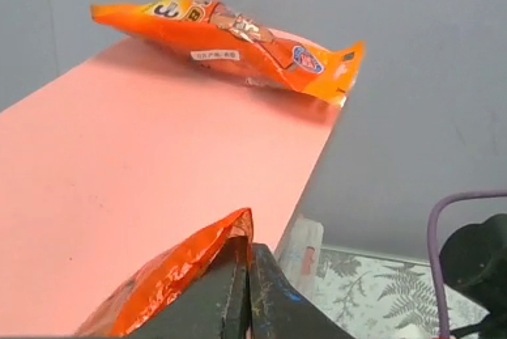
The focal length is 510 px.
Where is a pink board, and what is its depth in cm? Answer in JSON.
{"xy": [5, 234], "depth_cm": 21.1}
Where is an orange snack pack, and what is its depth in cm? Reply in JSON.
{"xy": [220, 38], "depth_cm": 32.3}
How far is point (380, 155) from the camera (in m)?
0.703
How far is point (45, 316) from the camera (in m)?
0.180
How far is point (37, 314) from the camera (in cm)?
18.0
